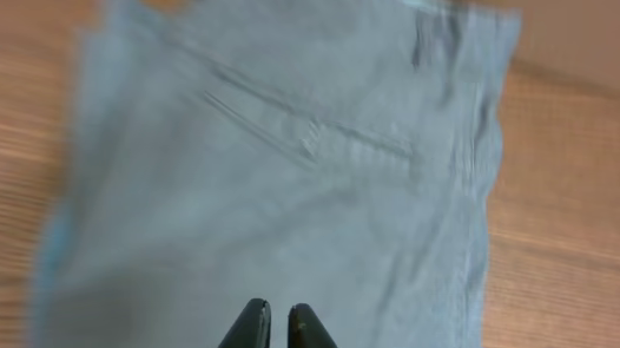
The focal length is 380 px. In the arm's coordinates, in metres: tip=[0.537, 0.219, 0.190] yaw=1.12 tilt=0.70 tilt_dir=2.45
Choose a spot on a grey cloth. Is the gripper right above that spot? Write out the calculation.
Grey cloth: at (284, 170)
Going straight down, the gripper lands at: (237, 290)
Offset right in the image ~ 0.024 m
Offset up in the image ~ 0.066 m
Image right, in the arm's axes = (cos(yaw), sin(yaw)) = (cos(1.12), sin(1.12)) = (0.436, 0.900)
Image up, in the arm's axes = (-sin(yaw), cos(yaw)) = (-0.900, 0.436)
Move = offset right * image right + offset up * image up = 0.024 * (0.436, 0.900) + 0.066 * (-0.900, 0.436) = (-0.049, 0.050) m
Target = tip + move = (0.537, 0.219) + (-0.049, 0.050) = (0.488, 0.269) m
Length of the move = sqrt((-0.049)**2 + 0.050**2) = 0.070 m
Lined up (within 0.02 m)? 0.070 >= 0.02, so no
